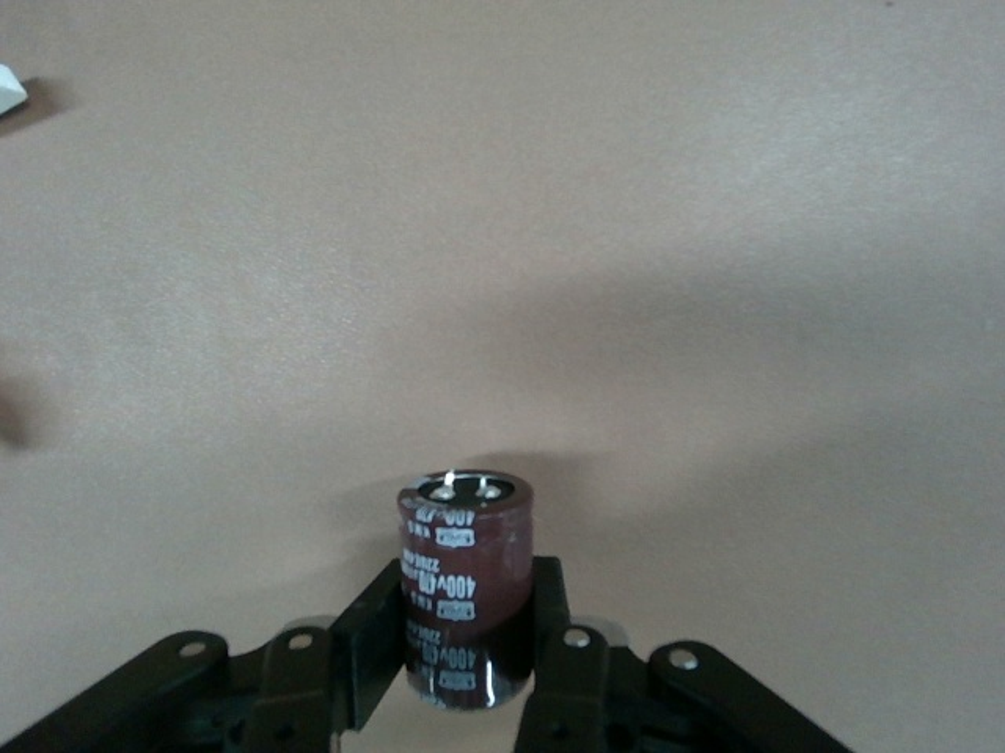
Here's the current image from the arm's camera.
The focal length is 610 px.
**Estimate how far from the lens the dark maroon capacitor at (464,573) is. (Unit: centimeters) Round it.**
approximately 12 centimeters

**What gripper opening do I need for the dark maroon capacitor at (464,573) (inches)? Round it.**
approximately 1 inch

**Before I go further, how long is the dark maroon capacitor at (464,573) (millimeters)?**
approximately 51 millimeters

